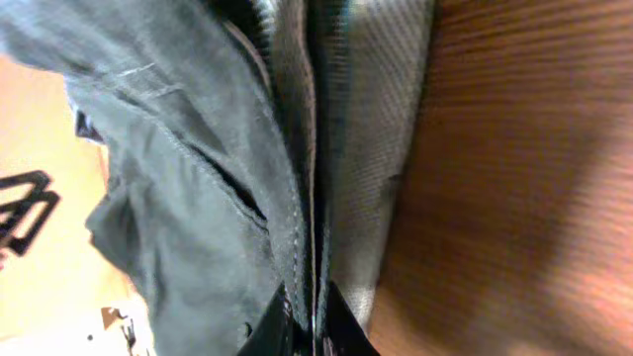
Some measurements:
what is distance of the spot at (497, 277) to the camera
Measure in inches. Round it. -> 3 inches.
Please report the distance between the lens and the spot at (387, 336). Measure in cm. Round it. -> 10 centimetres.
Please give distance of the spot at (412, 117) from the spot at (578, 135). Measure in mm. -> 34 millimetres.
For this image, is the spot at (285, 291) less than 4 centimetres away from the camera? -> No.
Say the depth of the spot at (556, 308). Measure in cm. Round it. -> 6 centimetres.
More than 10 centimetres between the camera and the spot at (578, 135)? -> No.
